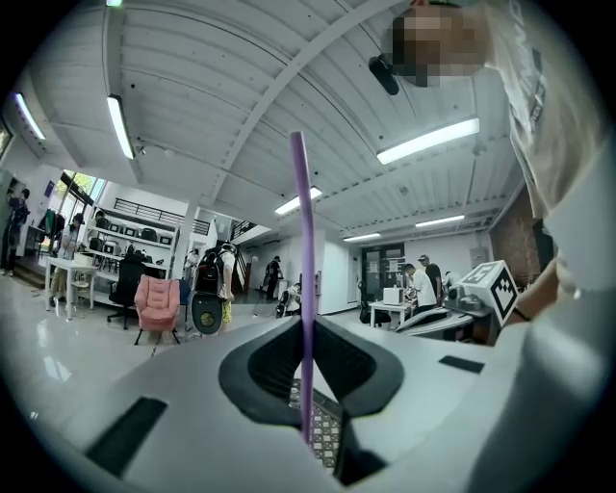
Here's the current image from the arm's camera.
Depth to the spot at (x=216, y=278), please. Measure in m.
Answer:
~1.396 m.
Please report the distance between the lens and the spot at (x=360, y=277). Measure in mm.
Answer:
~5410 mm.
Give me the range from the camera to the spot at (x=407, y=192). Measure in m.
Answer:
~2.495 m.
